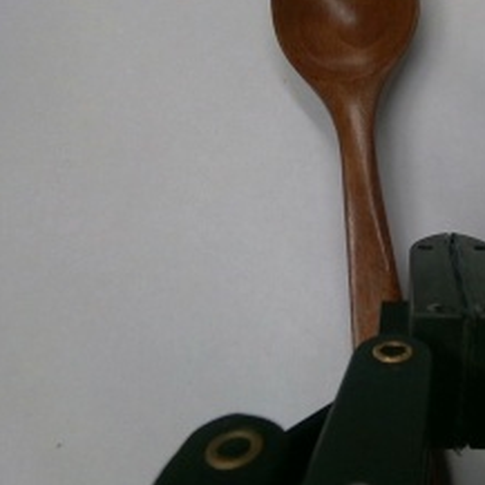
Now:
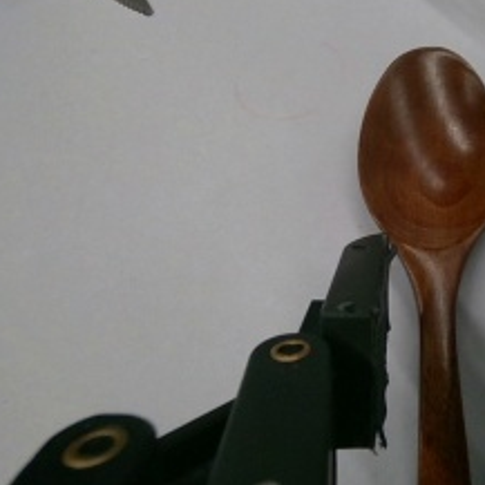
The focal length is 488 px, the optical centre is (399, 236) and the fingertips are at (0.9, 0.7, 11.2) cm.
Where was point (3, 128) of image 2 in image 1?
out of view
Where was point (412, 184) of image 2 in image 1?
[331, 32]
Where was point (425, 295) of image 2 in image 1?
[345, 121]
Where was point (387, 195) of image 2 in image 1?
[305, 43]
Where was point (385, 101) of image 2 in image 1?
out of view
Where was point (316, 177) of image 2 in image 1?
[236, 40]
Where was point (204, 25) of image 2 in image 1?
out of view
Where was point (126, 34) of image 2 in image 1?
out of view
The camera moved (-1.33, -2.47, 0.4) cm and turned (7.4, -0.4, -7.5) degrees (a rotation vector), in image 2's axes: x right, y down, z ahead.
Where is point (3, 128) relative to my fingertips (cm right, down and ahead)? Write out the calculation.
Same point in image 1: out of view, so can't triangulate
Depth by eye ≈ 17.2 cm
Right of the camera ≈ -14.1 cm
Down from the camera ≈ -3.9 cm
Offset = (right, down, depth) - fingertips = (-14.1, -3.9, 17.2) - (0.9, 0.7, 11.2) = (-15.0, -4.6, 6.0) cm
Would closing now pinch that exact spot? no
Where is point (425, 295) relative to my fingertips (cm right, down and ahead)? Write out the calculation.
Same point in image 1: (345, 121)
Lens distortion: small
With the camera's turn undone = (345, 121) rotated by (-7.4, 0.4, 7.5) degrees = (361, 180)
Shift in y = 180 - 295 = -115 px
Pixels from centre = 180 - 236 = -56 px
Depth = (focal length · move down - pixels from centre · move ahead) / shift = (488 · (-2.47) - (-56) · 0.4) / (-115) = (-1205.36 - (-22.4)) / (-115) = -1182.96 / (-115) = 10.3 cm
Right of the camera = (x - centre x) · depth / focal length = (425 - 399) · 10.3 / 488 = 0.5 cm
Down from the camera = (y - centre y) · depth / focal length = (295 - 236) · 10.3 / 488 = 1.2 cm
Offset = (right, down, depth) - fingertips = (0.5, 1.2, 10.3) - (0.9, 0.7, 11.2) = (-0.4, 0.5, -0.9) cm
Would closing now pinch that exact spot? yes
